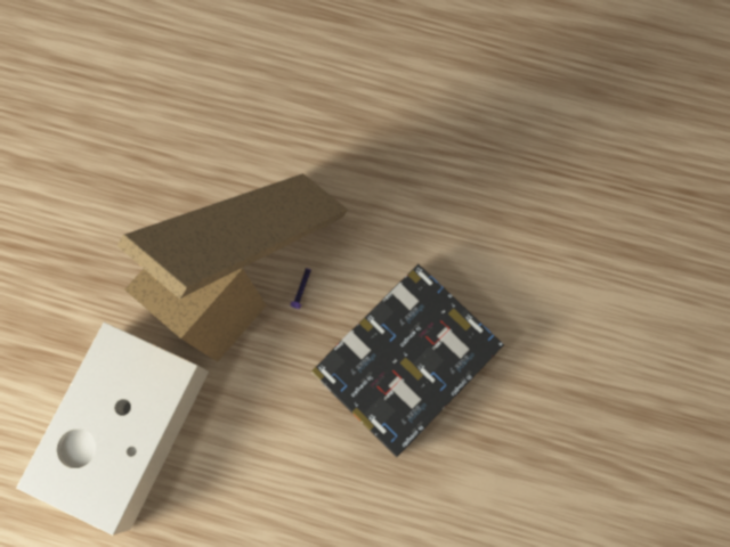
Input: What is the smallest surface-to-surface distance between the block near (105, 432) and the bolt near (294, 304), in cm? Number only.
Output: 8.6
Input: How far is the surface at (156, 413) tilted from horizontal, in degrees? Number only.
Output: 0
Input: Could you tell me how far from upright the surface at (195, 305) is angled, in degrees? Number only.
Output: 90
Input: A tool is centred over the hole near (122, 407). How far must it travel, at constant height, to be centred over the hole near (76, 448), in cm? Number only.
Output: 4.5
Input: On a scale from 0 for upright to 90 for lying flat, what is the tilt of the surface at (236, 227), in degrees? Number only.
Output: 34
